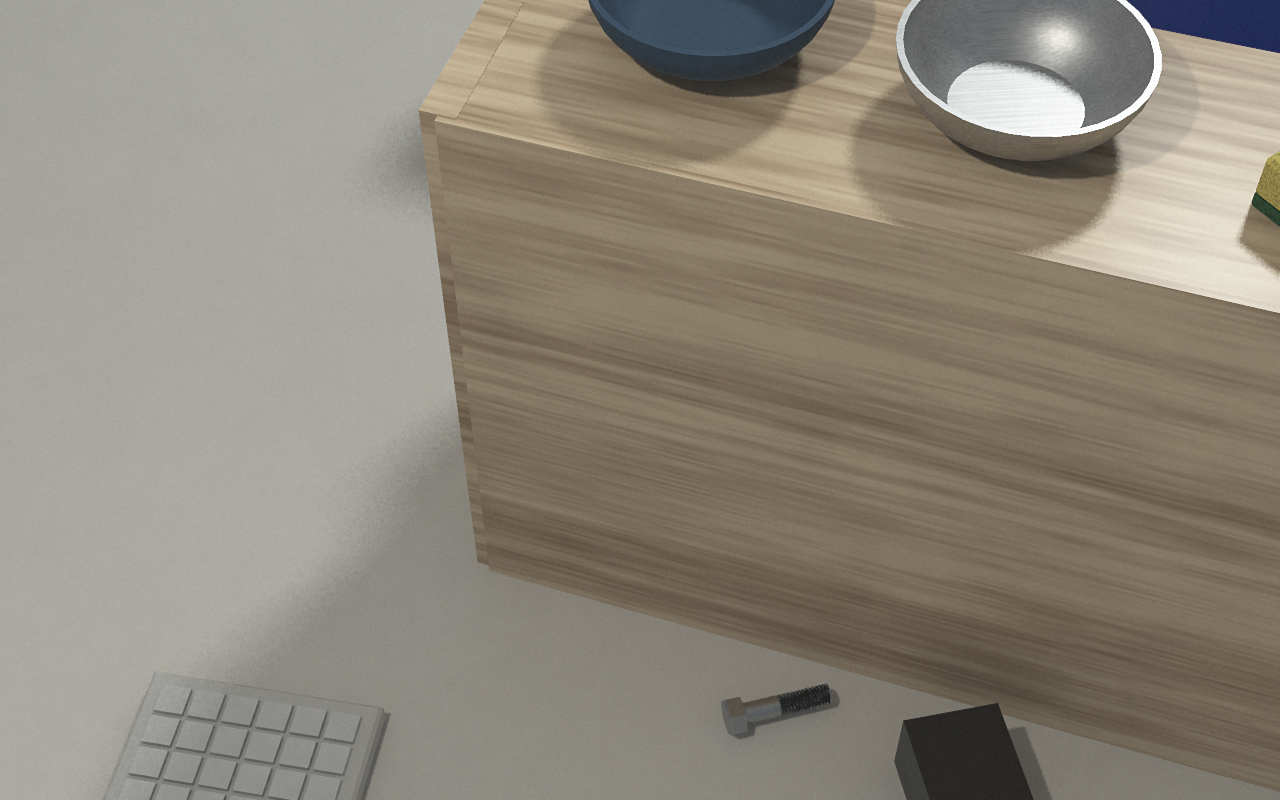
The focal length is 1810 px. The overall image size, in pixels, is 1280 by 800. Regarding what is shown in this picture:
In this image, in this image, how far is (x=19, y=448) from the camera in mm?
1106

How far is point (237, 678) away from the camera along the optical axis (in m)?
1.004

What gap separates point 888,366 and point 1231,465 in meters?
0.153

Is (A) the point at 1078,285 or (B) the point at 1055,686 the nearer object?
(A) the point at 1078,285

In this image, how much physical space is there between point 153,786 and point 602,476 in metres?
0.285

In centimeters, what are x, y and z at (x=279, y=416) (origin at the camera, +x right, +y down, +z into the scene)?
(-22.4, 1.0, 112.1)

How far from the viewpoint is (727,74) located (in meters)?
0.761

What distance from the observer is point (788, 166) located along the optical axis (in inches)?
29.85

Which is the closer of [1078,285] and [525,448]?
[1078,285]

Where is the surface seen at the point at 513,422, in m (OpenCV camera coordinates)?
(-0.065, 0.012, 0.928)

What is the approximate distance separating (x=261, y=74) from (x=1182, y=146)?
76.4 centimetres

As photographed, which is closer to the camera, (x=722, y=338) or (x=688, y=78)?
(x=688, y=78)

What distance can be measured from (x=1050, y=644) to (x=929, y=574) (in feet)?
0.246

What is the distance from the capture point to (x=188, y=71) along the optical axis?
4.343 feet

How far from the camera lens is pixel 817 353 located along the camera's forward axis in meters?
0.811

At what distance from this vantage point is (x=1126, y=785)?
96.1 centimetres

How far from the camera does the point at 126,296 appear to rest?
1184 mm
